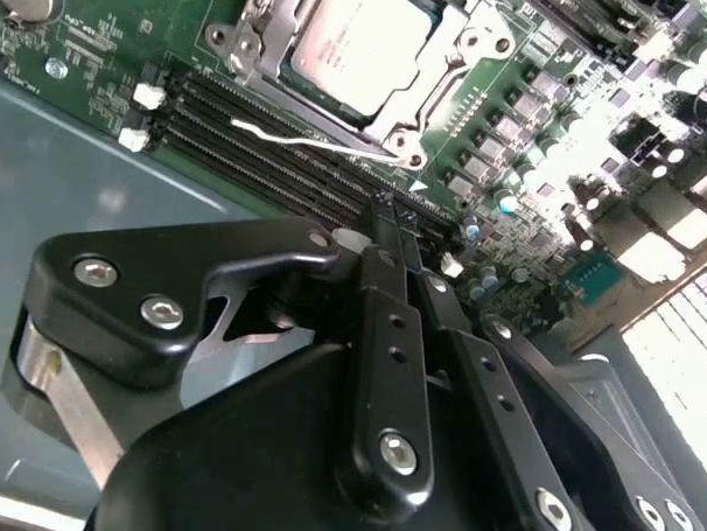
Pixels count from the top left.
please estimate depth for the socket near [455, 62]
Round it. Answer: ~18 centimetres
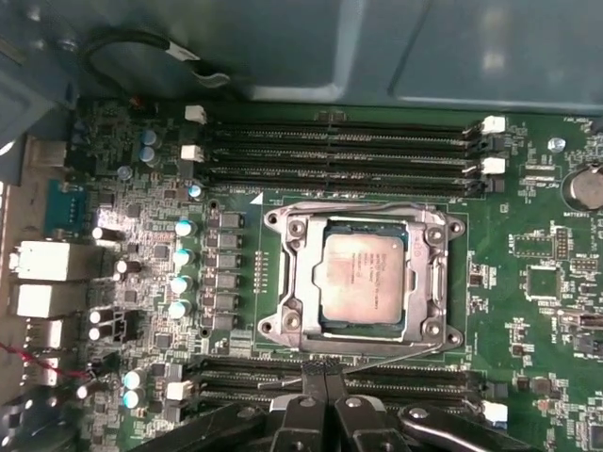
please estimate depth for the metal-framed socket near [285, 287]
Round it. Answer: ~19 centimetres
